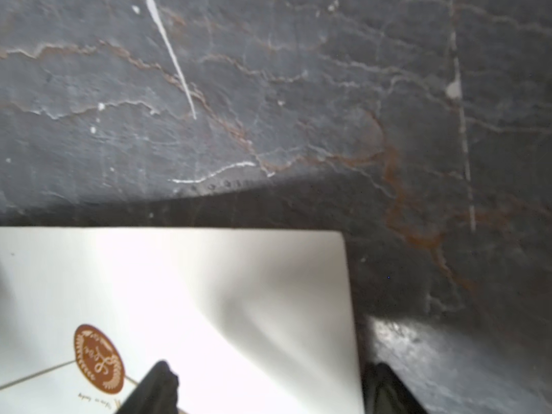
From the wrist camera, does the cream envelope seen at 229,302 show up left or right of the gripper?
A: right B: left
B
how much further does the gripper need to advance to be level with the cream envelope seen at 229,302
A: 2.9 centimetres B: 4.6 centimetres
A
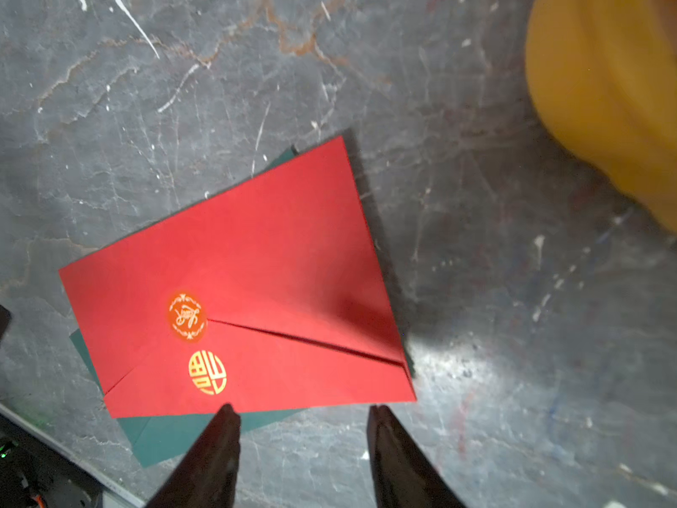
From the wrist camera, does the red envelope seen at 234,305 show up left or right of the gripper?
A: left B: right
A
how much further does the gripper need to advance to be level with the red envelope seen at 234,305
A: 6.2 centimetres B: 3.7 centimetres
A
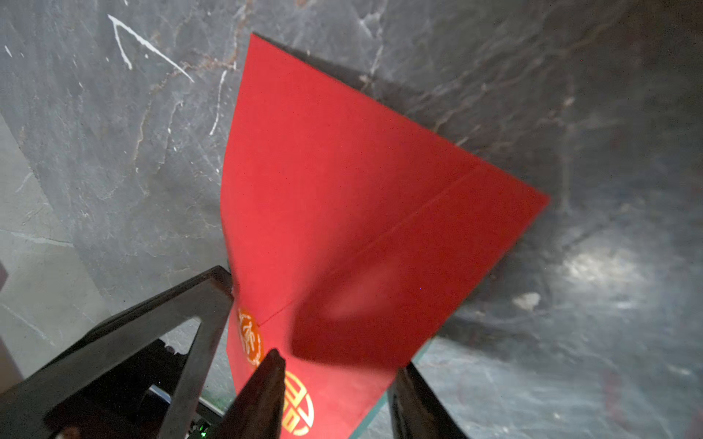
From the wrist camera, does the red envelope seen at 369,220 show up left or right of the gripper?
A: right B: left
A
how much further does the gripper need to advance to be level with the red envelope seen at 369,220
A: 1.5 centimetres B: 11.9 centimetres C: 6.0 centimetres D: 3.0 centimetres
A
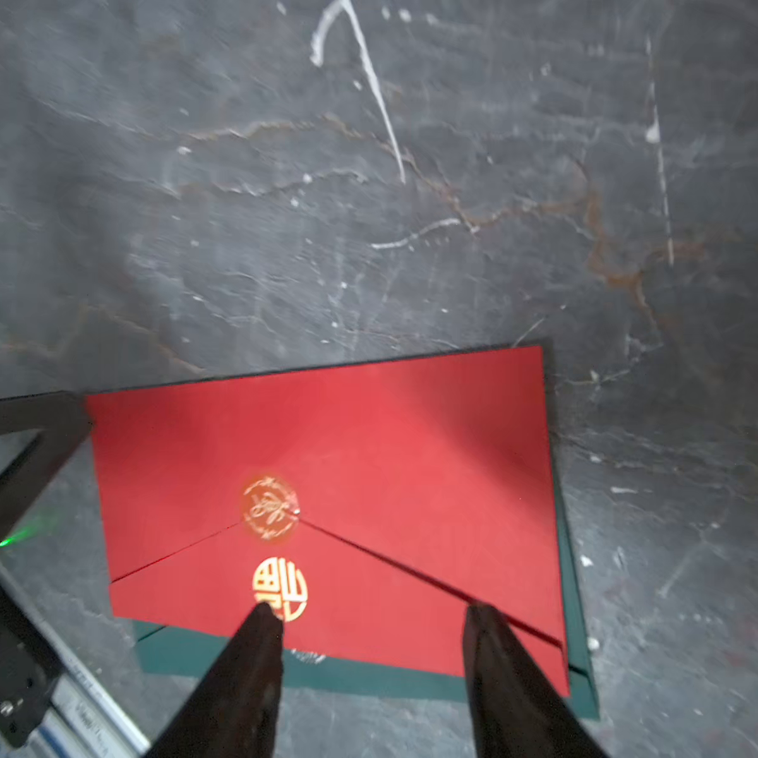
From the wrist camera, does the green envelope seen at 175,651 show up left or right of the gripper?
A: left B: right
A
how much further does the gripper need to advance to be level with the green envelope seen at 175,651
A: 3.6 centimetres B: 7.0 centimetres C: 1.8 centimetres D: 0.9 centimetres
B
